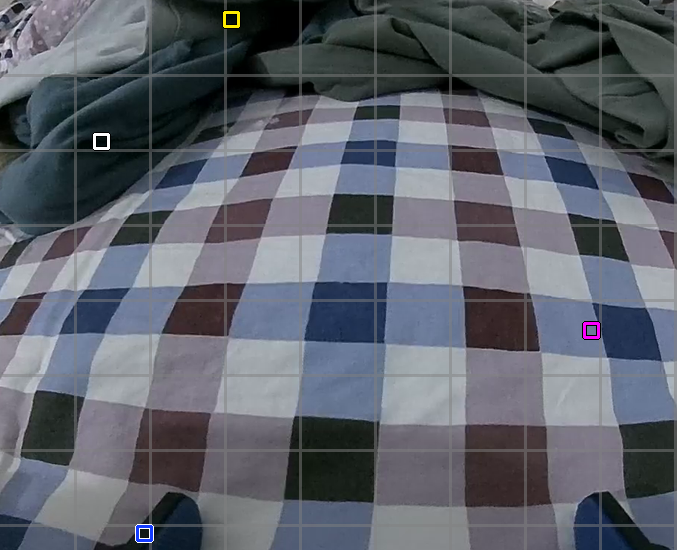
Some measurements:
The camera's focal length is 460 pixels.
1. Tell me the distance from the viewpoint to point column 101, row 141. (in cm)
Looks like 21.8 cm.
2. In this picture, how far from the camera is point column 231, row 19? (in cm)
Its depth is about 28.5 cm.
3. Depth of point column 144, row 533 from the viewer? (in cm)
8.0 cm.
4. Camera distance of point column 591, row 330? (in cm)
It's roughly 13.6 cm from the lens.
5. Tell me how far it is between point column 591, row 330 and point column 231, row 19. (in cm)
I get 30.0 cm.
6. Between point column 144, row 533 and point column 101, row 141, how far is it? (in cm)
20.7 cm or so.
